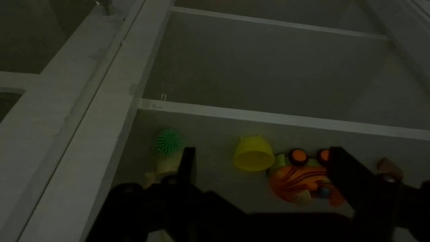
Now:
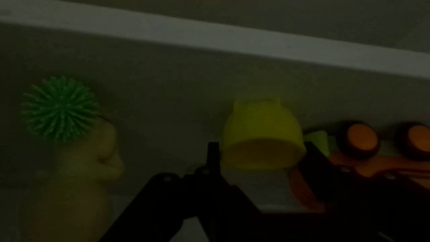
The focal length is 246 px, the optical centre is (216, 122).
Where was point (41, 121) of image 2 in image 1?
[163, 146]
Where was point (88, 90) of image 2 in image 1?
[176, 134]
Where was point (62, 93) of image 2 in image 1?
[170, 135]
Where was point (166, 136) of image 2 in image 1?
[204, 159]
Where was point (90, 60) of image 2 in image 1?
[182, 122]
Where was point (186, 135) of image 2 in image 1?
[214, 158]
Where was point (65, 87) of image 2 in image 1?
[171, 133]
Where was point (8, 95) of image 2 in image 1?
[140, 138]
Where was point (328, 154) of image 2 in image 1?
[284, 165]
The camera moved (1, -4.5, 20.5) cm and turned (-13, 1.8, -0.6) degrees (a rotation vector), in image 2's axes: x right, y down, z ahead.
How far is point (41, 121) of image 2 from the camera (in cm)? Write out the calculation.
In image 1: (163, 146)
Lens distortion: small
Without the rotation = (163, 146) rotated by (13, -1.8, 0.6) degrees = (155, 89)
Shift in x = 155 - 41 = 114 px
Pixels from centre = 155 - 216 = -61 px
Depth = (focal length * move right - pixels from centre * move ahead) / shift = (246 * 1 - (-61) * 20.5) / 114 = (246 - (-1250.5)) / 114 = 1496.5 / 114 = 13.1 cm
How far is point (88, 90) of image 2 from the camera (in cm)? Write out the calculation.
In image 1: (176, 134)
Lens distortion: small
Without the rotation = (176, 134) rotated by (13, -1.8, 0.6) degrees = (167, 77)
Shift in x = 167 - 88 = 79 px
Pixels from centre = 167 - 216 = -49 px
Depth = (focal length * move right - pixels from centre * move ahead) / shift = (246 * 1 - (-49) * 20.5) / 79 = (246 - (-1004.5)) / 79 = 1250.5 / 79 = 15.8 cm
